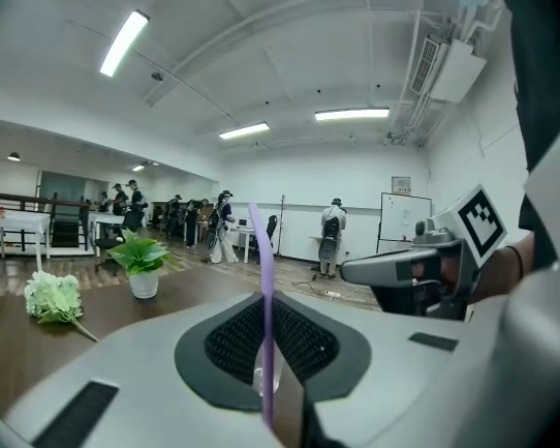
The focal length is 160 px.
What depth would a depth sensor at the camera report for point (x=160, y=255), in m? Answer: Depth: 0.37 m.
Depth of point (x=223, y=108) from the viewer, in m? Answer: 2.86 m or so.
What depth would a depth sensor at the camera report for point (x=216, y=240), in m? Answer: I'd estimate 3.16 m.
